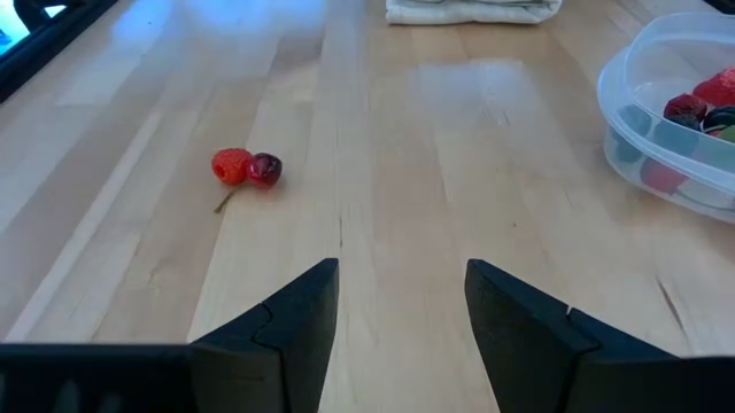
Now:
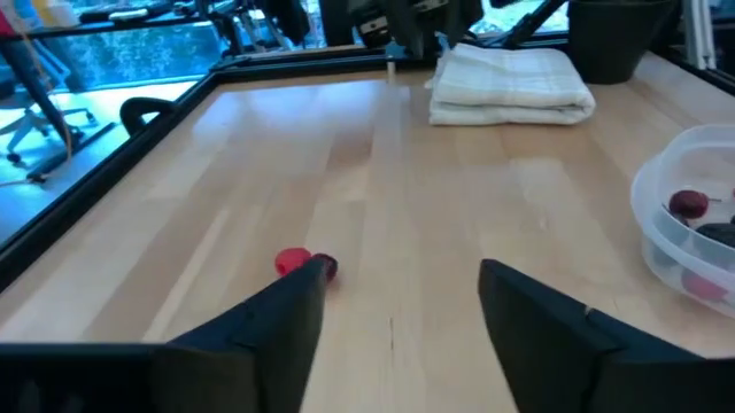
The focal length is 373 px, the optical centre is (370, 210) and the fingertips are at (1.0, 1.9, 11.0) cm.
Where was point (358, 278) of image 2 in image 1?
[304, 177]
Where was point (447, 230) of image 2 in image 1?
[401, 130]
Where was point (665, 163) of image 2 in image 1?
[632, 56]
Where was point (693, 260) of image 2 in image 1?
[654, 148]
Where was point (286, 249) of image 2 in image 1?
[224, 150]
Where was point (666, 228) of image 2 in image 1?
[632, 119]
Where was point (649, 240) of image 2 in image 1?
[614, 134]
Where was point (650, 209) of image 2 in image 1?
[617, 100]
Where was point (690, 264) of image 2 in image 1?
[652, 152]
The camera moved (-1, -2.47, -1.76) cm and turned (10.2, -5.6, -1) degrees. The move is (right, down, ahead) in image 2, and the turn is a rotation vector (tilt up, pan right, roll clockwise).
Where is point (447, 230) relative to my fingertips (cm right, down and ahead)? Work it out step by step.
Same point in image 1: (401, 130)
Lens distortion: small
Corrected for the turn = (401, 130) rotated by (-10.2, 5.6, 1) degrees = (438, 198)
Disparity in y = 198 - 230 = -32 px
Pixels from centre = 198 - 210 = -12 px
Depth = (focal length * move down - pixels from centre * move ahead) / disparity = (373 * (-2.47) - (-12) * (-1.76)) / (-32) = (-921.31 - 21.12) / (-32) = -942.43 / (-32) = 29.5 cm
Right of the camera = (x - centre x) * depth / focal length = (447 - 370) * 29.5 / 373 = 6.1 cm
Down from the camera = (y - centre y) * depth / focal length = (230 - 210) * 29.5 / 373 = 1.6 cm
From the fingertips = (right, down, depth) - fingertips = (6.1, 1.6, 29.5) - (1.0, 1.9, 11.0) = (5.1, -0.3, 18.5) cm
Between the fingers? no
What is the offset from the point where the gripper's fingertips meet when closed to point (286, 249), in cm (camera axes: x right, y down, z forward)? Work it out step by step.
Same point in image 1: (224, 150)
Lens distortion: small
Corrected for the turn = (224, 150) rotated by (-10.2, 5.6, 1) degrees = (267, 216)
Disparity in y = 216 - 249 = -33 px
Pixels from centre = 216 - 210 = 6 px
Depth = (focal length * move down - pixels from centre * move ahead) / disparity = (373 * (-2.47) - 6 * (-1.76)) / (-33) = (-921.31 - (-10.56)) / (-33) = -910.75 / (-33) = 27.6 cm
Right of the camera = (x - centre x) * depth / focal length = (286 - 370) * 27.6 / 373 = -6.2 cm
Down from the camera = (y - centre y) * depth / focal length = (249 - 210) * 27.6 / 373 = 2.9 cm
From the fingertips = (right, down, depth) - fingertips = (-6.2, 2.9, 27.6) - (1.0, 1.9, 11.0) = (-7.2, 1.0, 16.6) cm
Between the fingers? no
